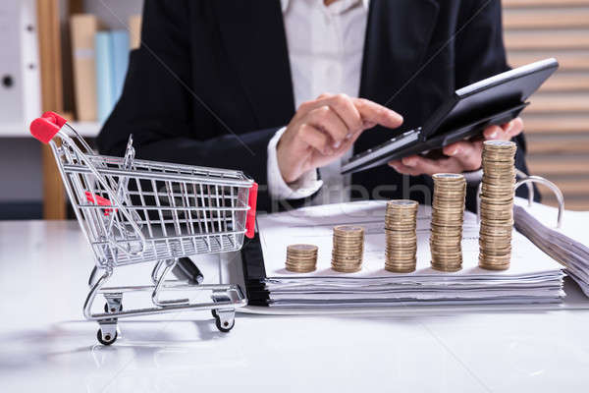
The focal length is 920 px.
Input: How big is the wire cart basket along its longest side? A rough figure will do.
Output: Somewhere around 17 cm.
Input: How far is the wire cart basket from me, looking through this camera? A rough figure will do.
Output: Maybe 62 cm.
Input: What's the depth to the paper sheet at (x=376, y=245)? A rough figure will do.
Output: I'd estimate 67 cm.
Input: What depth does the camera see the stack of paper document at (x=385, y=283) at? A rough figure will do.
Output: About 61 cm.
